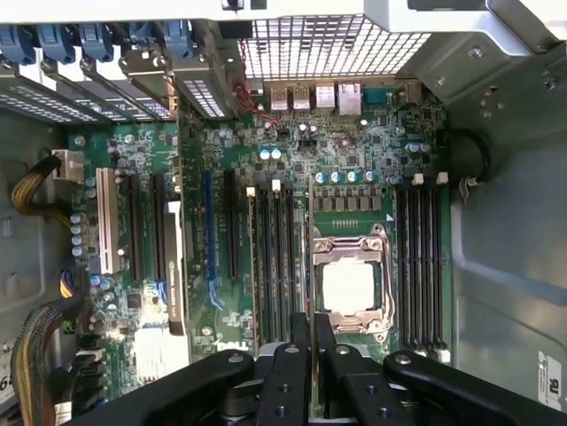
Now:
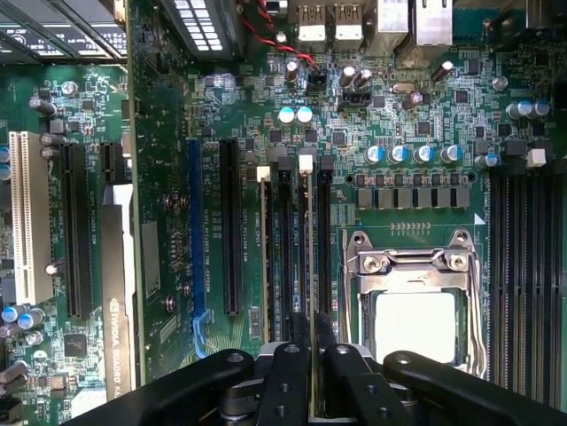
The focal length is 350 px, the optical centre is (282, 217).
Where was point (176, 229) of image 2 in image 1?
[200, 225]
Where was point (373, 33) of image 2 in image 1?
[315, 105]
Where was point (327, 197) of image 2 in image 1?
[291, 205]
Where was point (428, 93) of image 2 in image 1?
[355, 138]
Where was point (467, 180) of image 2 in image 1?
[381, 192]
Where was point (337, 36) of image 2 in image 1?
[295, 106]
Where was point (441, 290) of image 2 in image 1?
[364, 262]
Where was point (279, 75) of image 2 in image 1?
[260, 128]
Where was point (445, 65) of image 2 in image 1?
[362, 122]
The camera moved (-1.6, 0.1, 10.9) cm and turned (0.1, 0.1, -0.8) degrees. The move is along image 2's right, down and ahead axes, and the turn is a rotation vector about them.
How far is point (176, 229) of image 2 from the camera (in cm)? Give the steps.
Match in image 1: (200, 225)
Lens distortion: small
With the camera's turn undone = (200, 225) rotated by (-0.1, -0.1, 0.8) degrees = (199, 224)
Disparity in x = 199 - 176 = 23 px
Pixels from centre = 199 - 282 = -83 px
Depth = (focal length × move right - pixels from centre × move ahead) / disparity = (350 × (-1.6) - (-83) × 10.9) / 23 = (-560 - (-904.7)) / 23 = 344.7 / 23 = 15.0 cm
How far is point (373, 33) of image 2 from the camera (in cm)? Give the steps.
Match in image 1: (315, 105)
Lens distortion: small
With the camera's turn undone = (315, 105) rotated by (-0.1, -0.1, 0.8) degrees = (316, 106)
Disparity in y = 106 - 33 = 73 px
Pixels from centre = 106 - 217 = -111 px
Depth = (focal length × move down - pixels from centre × move ahead) / disparity = (350 × 0.1 - (-111) × 10.9) / 73 = (35 - (-1209.9)) / 73 = 1244.9 / 73 = 17.1 cm
